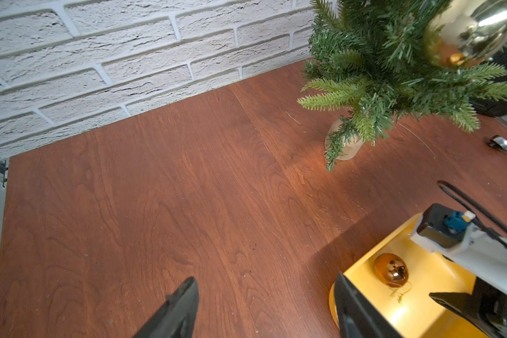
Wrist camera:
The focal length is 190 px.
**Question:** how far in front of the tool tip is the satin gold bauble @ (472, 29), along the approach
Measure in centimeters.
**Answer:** Around 11.5 centimeters

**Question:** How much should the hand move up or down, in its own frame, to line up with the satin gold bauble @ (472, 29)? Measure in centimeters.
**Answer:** Up by 11.4 centimeters

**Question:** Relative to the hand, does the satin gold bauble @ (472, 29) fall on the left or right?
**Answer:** Right

